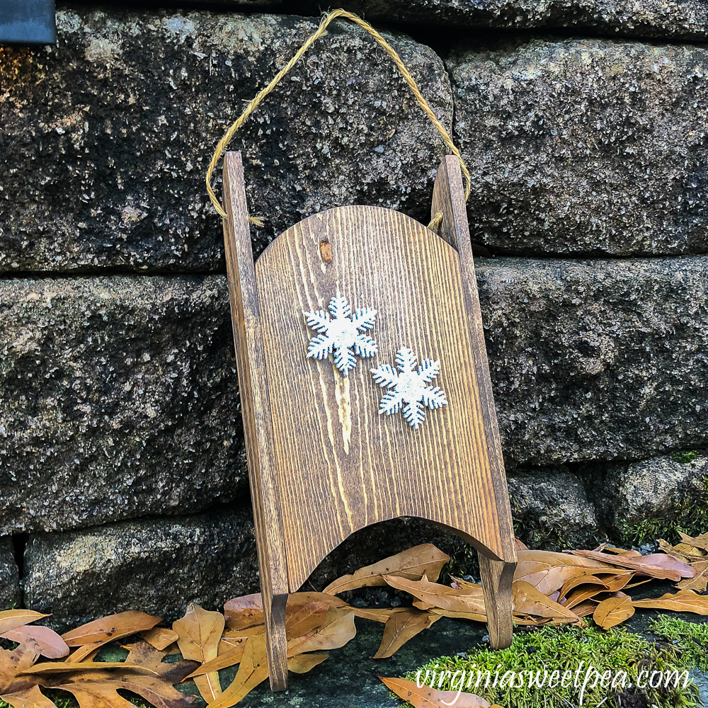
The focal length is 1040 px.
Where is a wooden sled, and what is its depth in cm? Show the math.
Location: (338, 415)
Endpoints: (338, 207), (491, 645)
Span in pixels = √((491 - 338)² + (645 - 207)²) = 464 px
Actual span ≈ 32.3 cm
Distance from the camera = focal length × actual span / span in pixels = 1040 × 32.3 / 464 = 72.4 cm
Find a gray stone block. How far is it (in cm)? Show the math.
Location: (141, 567)
Endpoints: (25, 582), (254, 552)
Span in pixels = √((254 - 25)² + (582 - 552)²) = 231 px
Actual span ≈ 18.0 cm
Distance from the camera = focal length × actual span / span in pixels = 1040 × 18.0 / 231 = 81.0 cm
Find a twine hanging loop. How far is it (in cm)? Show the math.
Location: (292, 64)
Endpoints: (219, 141), (415, 81)
Span in pixels = √((415 - 219)² + (141 - 81)²) = 205 px
Actual span ≈ 14.9 cm
Distance from the camera = focal length × actual span / span in pixels = 1040 × 14.9 / 205 = 75.6 cm
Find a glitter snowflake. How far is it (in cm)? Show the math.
Location: (341, 333)
Endpoints: (322, 310), (362, 357)
Span in pixels = √((362 - 322)² + (357 - 310)²) = 62 px
Actual span ≈ 4.3 cm
Distance from the camera = focal length × actual span / span in pixels = 1040 × 4.3 / 62 = 72.1 cm
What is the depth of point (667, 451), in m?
0.91
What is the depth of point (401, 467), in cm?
72.3
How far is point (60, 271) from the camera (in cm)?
78.3
